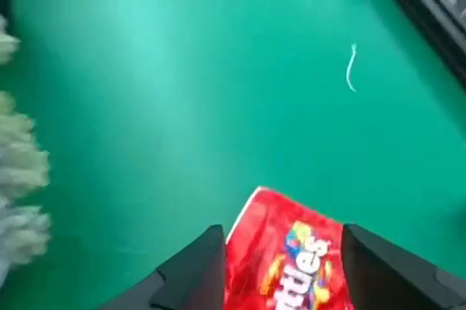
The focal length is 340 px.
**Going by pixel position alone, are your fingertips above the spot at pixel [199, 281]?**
Yes.

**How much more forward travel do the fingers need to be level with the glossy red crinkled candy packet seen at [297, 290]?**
1.1 inches ahead.

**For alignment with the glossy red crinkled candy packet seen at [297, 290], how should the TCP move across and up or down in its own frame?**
Jog 0.4 inches to the right and 1.5 inches down.

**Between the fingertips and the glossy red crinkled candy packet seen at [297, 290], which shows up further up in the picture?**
The fingertips are further up in the picture.

